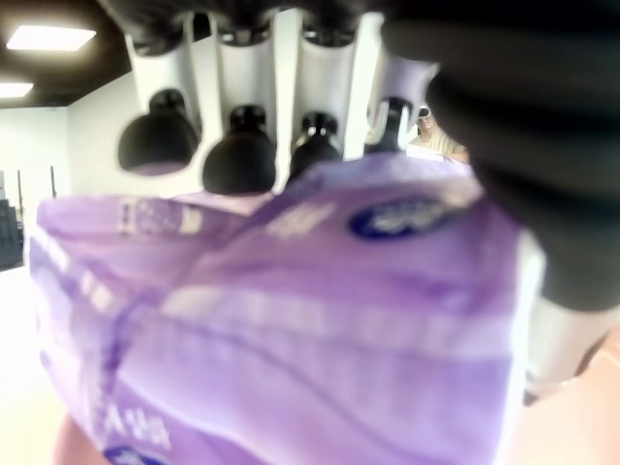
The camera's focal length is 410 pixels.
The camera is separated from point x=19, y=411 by 0.13 metres.
